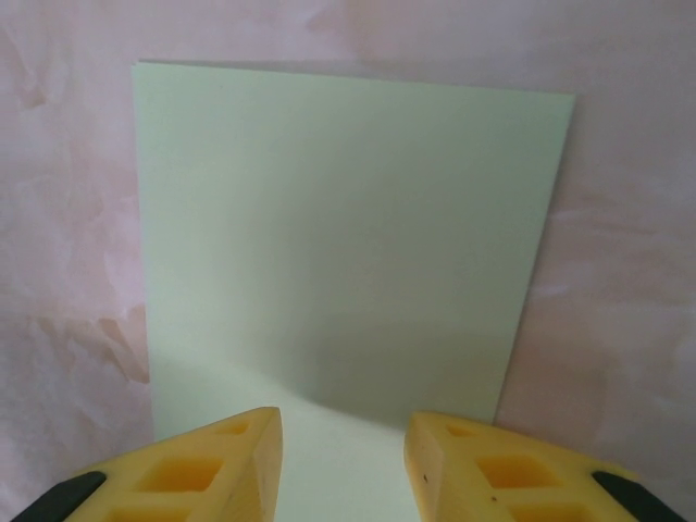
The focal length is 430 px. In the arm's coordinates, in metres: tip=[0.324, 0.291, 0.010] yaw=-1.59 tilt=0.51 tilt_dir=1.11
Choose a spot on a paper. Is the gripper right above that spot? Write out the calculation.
Paper: at (348, 228)
Spot straight below the gripper: (357, 419)
Offset right in the picture ≈ -0.002 m
Offset up in the picture ≈ 0.043 m
Picture right, in the arm's axes = (cos(yaw), sin(yaw)) = (cos(-1.59), sin(-1.59)) = (-0.019, -1.000)
Picture up, in the arm's axes = (-sin(yaw), cos(yaw)) = (1.000, -0.019)
Move = offset right × picture right + offset up × picture up = -0.002 × (-0.019, -1.000) + 0.043 × (1.000, -0.019) = (0.043, 0.001) m
Goal = tip + move = (0.324, 0.291) + (0.043, 0.001) = (0.367, 0.292) m
Length of the move = √(0.043² + 0.001²) = 0.043 m
Lined up (within 0.02 m)? 0.043 ≥ 0.02, so no
